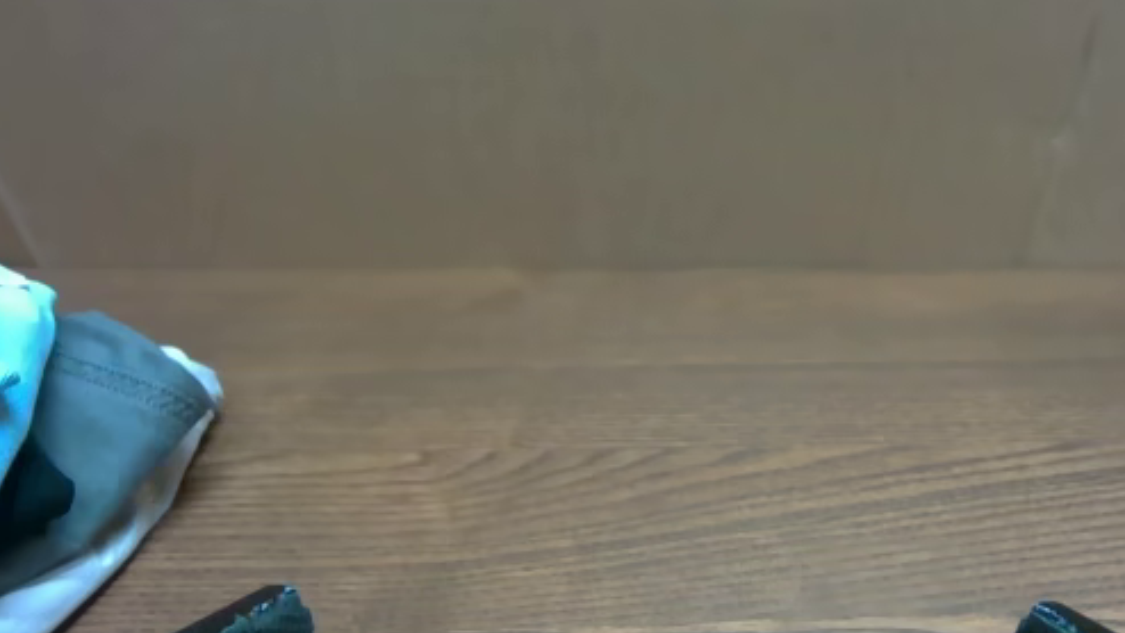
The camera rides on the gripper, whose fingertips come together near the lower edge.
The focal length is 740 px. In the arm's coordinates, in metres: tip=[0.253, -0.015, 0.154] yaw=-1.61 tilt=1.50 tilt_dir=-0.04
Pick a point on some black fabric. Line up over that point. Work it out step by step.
Black fabric: at (35, 492)
Where the gripper would land: below the picture
Gap right in the picture ≈ -0.224 m
Gap up in the picture ≈ 0.140 m
Picture right, in the arm's axes = (cos(yaw), sin(yaw)) = (cos(-1.61), sin(-1.61)) = (-0.039, -0.999)
Picture up, in the arm's axes = (-sin(yaw), cos(yaw)) = (0.999, -0.039)
Move = gap right · picture right + gap up · picture up = -0.224 · (-0.039, -0.999) + 0.140 · (0.999, -0.039) = (0.149, 0.218) m
New position = tip + move = (0.253, -0.015) + (0.149, 0.218) = (0.402, 0.203) m
Distance to move = √(0.149² + 0.218²) = 0.264 m
Already lined up (within 0.02 m)? 0.264 ≥ 0.02, so no
